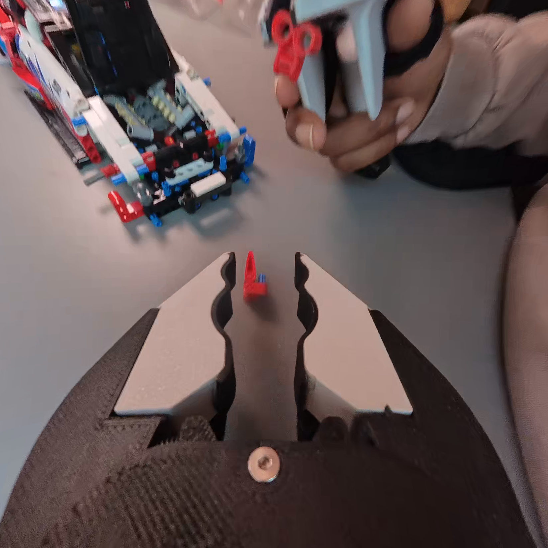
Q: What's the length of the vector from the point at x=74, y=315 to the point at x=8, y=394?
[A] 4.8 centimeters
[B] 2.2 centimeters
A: A
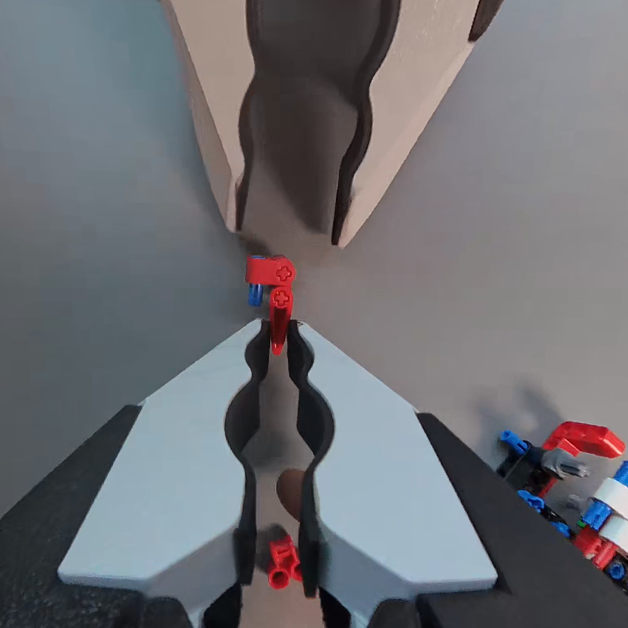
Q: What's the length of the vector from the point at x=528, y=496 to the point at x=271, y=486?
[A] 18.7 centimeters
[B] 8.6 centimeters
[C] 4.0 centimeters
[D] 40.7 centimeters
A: B
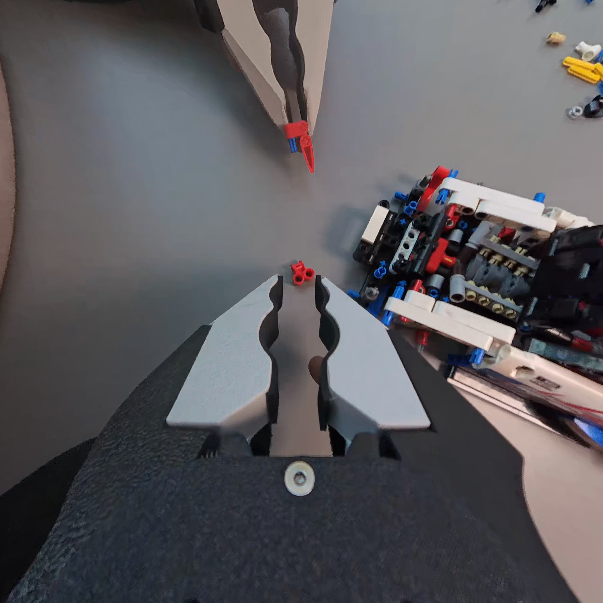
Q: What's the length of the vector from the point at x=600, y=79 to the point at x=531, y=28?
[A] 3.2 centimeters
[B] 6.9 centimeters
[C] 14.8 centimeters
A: B
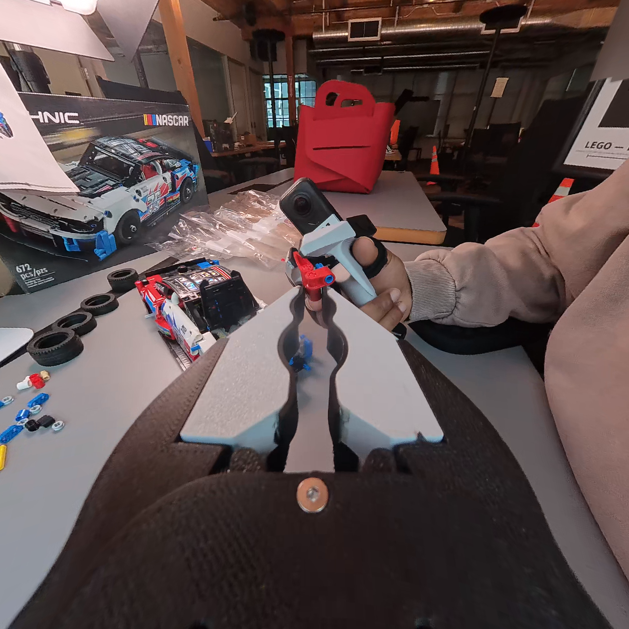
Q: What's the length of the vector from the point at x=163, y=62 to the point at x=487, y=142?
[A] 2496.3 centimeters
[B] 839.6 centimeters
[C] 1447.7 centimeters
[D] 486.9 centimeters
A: D
